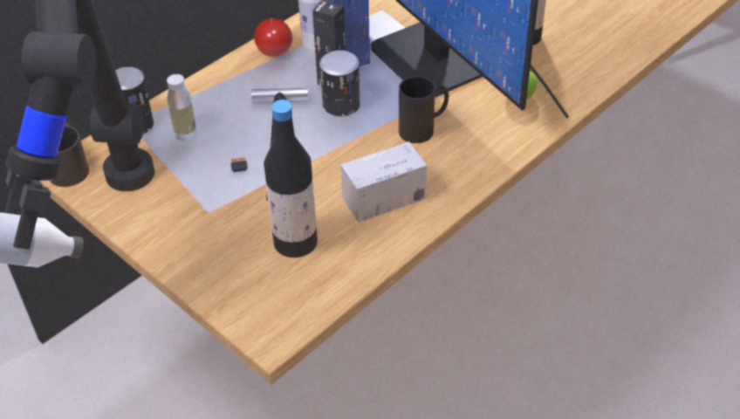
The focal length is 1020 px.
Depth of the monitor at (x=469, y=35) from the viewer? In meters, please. About 1.91 m.
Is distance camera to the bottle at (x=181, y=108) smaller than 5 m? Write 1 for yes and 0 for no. 1
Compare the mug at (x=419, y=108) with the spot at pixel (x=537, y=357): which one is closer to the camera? The mug at (x=419, y=108).
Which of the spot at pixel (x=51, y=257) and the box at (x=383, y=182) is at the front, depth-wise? The spot at pixel (x=51, y=257).
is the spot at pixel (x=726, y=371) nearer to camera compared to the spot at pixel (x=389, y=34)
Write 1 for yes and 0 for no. 0
